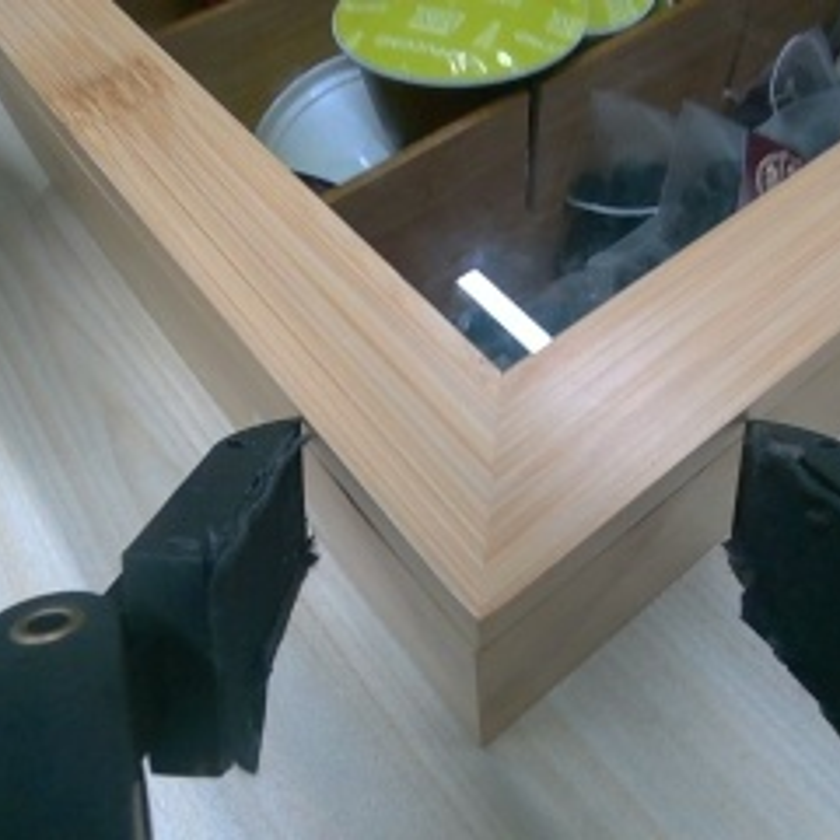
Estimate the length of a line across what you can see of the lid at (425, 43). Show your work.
Actual span: about 4.7 cm
Edge pixels: (341, 43), (575, 43)
Span in pixels = 575 - 341 = 234 px
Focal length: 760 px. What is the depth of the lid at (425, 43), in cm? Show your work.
Distance = focal length * actual span / span in pixels = 760 * 4.7 / 234 = 15.3 cm
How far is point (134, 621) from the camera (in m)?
0.067
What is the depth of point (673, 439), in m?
0.095
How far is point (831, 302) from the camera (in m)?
0.106
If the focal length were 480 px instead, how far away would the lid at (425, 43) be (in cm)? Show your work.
Distance = focal length * actual span / span in pixels = 480 * 4.7 / 234 = 9.6 cm
